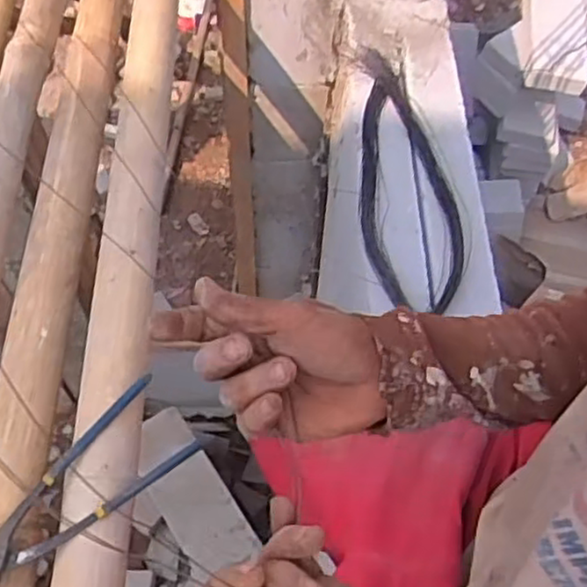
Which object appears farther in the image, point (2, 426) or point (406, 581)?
point (2, 426)

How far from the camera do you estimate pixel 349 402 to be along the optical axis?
391 millimetres

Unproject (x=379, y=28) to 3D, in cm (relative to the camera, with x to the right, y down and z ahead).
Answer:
(12.9, -40.0, 108.4)

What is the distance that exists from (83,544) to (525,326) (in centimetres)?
41.2

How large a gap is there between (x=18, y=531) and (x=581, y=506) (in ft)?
1.576

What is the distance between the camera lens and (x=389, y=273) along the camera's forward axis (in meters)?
0.840

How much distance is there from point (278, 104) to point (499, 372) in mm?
1043

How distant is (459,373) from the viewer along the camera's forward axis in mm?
410

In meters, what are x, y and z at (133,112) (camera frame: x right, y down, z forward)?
(-0.188, -0.212, 0.832)

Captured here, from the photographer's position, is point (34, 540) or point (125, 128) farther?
point (125, 128)

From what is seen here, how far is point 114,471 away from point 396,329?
339 mm

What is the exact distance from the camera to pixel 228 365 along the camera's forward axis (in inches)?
14.87

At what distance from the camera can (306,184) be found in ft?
5.142

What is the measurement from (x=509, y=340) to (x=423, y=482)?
24.3 cm

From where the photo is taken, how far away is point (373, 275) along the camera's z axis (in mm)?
836

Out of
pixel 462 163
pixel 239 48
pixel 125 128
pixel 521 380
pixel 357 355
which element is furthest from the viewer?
pixel 239 48

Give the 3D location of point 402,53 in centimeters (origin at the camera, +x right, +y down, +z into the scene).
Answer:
(16.2, -35.5, 106.1)

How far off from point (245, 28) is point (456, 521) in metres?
0.932

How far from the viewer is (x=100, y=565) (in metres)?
0.593

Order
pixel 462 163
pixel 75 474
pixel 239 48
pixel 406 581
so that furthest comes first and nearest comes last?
1. pixel 239 48
2. pixel 462 163
3. pixel 75 474
4. pixel 406 581

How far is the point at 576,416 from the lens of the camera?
0.394m

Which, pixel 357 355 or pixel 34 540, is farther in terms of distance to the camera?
pixel 34 540

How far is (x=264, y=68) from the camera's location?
128.5cm
